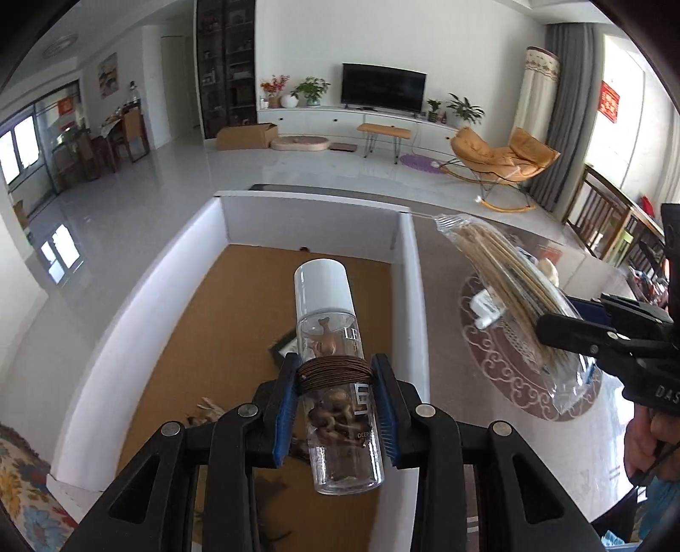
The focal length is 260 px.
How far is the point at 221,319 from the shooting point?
1.159ft

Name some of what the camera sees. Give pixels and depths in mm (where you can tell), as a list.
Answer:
- swab bag [510,293]: 123 mm
- white box [408,272]: 276 mm
- clear bottle [334,361]

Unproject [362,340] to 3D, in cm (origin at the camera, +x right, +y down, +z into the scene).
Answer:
(4.0, 6.1, 34.7)

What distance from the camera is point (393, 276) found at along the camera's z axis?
0.40 m

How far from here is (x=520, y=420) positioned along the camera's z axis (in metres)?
0.25

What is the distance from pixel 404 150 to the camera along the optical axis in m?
2.44

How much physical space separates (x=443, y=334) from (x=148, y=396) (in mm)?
410

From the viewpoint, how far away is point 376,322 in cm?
36.9

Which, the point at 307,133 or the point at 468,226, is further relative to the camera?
the point at 307,133

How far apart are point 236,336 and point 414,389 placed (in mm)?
291

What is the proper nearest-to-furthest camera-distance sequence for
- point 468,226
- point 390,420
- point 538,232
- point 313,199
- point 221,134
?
point 390,420
point 468,226
point 313,199
point 538,232
point 221,134

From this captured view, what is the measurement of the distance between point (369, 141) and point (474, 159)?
3.836 ft

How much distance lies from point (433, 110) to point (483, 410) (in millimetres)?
2990

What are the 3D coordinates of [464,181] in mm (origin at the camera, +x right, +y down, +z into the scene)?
(1215, -1043, 2036)

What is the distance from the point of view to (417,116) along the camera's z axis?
2.28m

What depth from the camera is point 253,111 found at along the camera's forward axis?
7.967 ft

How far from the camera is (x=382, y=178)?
1.98 metres

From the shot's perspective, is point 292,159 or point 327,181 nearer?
point 327,181
